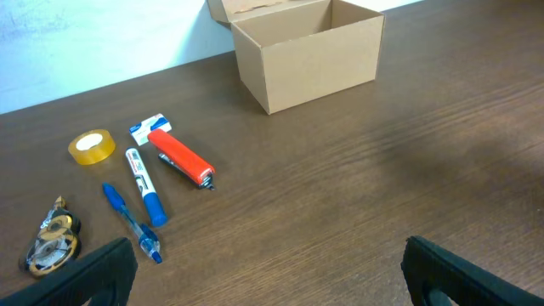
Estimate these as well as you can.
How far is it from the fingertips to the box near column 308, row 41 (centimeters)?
32.8 centimeters

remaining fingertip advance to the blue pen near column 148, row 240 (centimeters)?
12.7 centimeters

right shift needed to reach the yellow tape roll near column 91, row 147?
no

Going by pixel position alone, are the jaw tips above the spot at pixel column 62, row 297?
yes

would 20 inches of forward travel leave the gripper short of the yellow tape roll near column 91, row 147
no

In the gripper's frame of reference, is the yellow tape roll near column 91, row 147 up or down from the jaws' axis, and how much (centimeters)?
down by 8.1 centimeters

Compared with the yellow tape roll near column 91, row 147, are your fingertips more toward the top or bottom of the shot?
bottom

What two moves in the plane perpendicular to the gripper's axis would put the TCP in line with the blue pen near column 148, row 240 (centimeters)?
left by 11.8 centimeters / down by 11.7 centimeters

